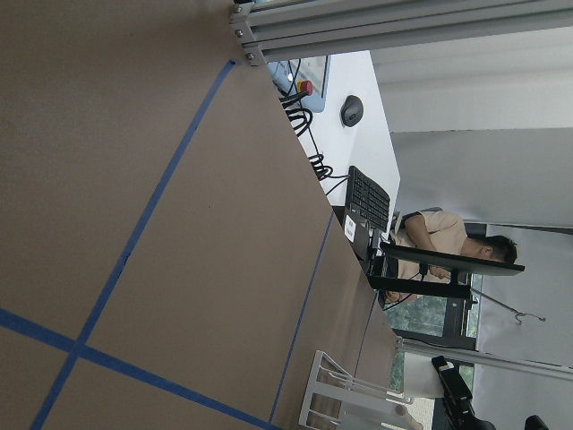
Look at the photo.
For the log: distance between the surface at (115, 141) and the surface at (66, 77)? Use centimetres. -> 6.2
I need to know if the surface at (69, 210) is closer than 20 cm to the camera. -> No.
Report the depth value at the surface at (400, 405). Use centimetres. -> 67.2
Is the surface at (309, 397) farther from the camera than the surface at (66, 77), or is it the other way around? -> surface at (309, 397)
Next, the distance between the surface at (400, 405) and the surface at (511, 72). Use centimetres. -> 218.6
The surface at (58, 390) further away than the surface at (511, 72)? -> No.
